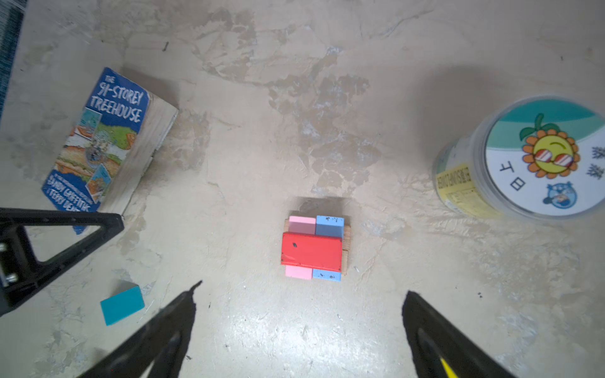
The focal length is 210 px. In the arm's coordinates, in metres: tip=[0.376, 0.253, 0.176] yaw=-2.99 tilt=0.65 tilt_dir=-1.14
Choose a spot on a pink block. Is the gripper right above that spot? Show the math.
Pink block: pixel (298, 272)
Going straight down, the gripper lands at: (322, 261)
Gap right in the picture ≈ -0.026 m
Gap up in the picture ≈ -0.014 m
Picture right, in the arm's axes = (cos(yaw), sin(yaw)) = (cos(-2.99), sin(-2.99)) = (-0.989, -0.151)
Picture up, in the arm's axes = (-sin(yaw), cos(yaw)) = (0.151, -0.989)
Move = gap right · picture right + gap up · picture up = -0.026 · (-0.989, -0.151) + (-0.014) · (0.151, -0.989) = (0.024, 0.018) m
Target = tip + move = (0.376, 0.253) + (0.024, 0.018) = (0.400, 0.271) m
Distance to move = √(0.024² + 0.018²) = 0.030 m
Lined up (within 0.02 m)? 0.030 ≥ 0.02, so no
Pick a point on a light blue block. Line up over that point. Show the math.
Light blue block: pixel (327, 274)
Going straight down, the gripper lands at: (322, 261)
Gap right in the picture ≈ 0.005 m
Gap up in the picture ≈ -0.015 m
Picture right, in the arm's axes = (cos(yaw), sin(yaw)) = (cos(-2.99), sin(-2.99)) = (-0.989, -0.151)
Picture up, in the arm's axes = (-sin(yaw), cos(yaw)) = (0.151, -0.989)
Move = gap right · picture right + gap up · picture up = 0.005 · (-0.989, -0.151) + (-0.015) · (0.151, -0.989) = (-0.007, 0.014) m
Target = tip + move = (0.376, 0.253) + (-0.007, 0.014) = (0.369, 0.267) m
Distance to move = √((-0.007)² + 0.014²) = 0.016 m
Lined up already (within 0.02 m)? 0.016 < 0.02, so yes
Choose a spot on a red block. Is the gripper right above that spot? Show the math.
Red block: pixel (311, 251)
Going straight down, the gripper lands at: (322, 261)
Gap right in the picture ≈ -0.010 m
Gap up in the picture ≈ 0.008 m
Picture right, in the arm's axes = (cos(yaw), sin(yaw)) = (cos(-2.99), sin(-2.99)) = (-0.989, -0.151)
Picture up, in the arm's axes = (-sin(yaw), cos(yaw)) = (0.151, -0.989)
Move = gap right · picture right + gap up · picture up = -0.010 · (-0.989, -0.151) + 0.008 · (0.151, -0.989) = (0.011, -0.006) m
Target = tip + move = (0.376, 0.253) + (0.011, -0.006) = (0.387, 0.247) m
Distance to move = √(0.011² + (-0.006)²) = 0.013 m
Lined up (within 0.02 m)? 0.013 < 0.02, so yes
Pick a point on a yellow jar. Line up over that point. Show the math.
Yellow jar: pixel (536, 157)
Going straight down, the gripper lands at: (322, 261)
Gap right in the picture ≈ 0.153 m
Gap up in the picture ≈ 0.075 m
Picture right, in the arm's axes = (cos(yaw), sin(yaw)) = (cos(-2.99), sin(-2.99)) = (-0.989, -0.151)
Picture up, in the arm's axes = (-sin(yaw), cos(yaw)) = (0.151, -0.989)
Move = gap right · picture right + gap up · picture up = 0.153 · (-0.989, -0.151) + 0.075 · (0.151, -0.989) = (-0.140, -0.097) m
Target = tip + move = (0.376, 0.253) + (-0.140, -0.097) = (0.236, 0.156) m
Distance to move = √((-0.140)² + (-0.097)²) = 0.170 m
Lined up already (within 0.02 m)? 0.170 ≥ 0.02, so no
